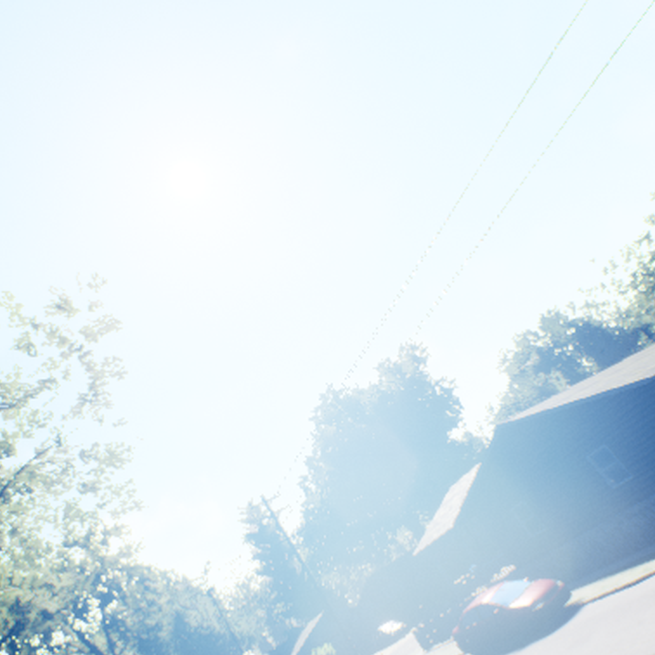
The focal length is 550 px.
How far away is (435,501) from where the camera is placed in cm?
7359

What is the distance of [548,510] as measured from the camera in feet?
76.8

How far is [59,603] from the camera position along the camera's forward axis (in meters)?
22.8

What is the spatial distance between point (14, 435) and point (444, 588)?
40387mm

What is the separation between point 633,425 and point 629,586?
707 cm

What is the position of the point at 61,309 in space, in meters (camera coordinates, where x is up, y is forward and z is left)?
(0.47, 21.28, 10.05)

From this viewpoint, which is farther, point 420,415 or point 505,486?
point 420,415

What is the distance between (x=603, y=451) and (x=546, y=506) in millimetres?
10324

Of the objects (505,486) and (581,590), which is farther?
(505,486)

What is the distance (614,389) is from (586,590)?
23.5 ft

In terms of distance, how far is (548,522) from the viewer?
2350 cm

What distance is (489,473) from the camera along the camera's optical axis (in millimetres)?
25560

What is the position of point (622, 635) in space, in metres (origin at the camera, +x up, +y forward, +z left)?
(-6.78, 11.24, -6.48)

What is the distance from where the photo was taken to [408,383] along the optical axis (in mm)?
77416

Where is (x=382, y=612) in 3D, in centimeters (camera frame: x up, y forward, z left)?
(-3354, 6027, -638)

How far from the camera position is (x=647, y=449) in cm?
1986

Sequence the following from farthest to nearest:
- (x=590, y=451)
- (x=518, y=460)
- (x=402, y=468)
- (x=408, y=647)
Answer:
(x=402, y=468) > (x=408, y=647) > (x=518, y=460) > (x=590, y=451)

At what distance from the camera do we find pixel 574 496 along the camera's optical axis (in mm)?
22368

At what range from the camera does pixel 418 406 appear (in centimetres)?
7847

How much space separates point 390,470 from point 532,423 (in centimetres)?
4994

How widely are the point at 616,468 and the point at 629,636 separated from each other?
2273 centimetres

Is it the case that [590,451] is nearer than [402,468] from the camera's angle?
Yes

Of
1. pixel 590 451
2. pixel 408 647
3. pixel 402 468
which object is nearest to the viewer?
pixel 590 451
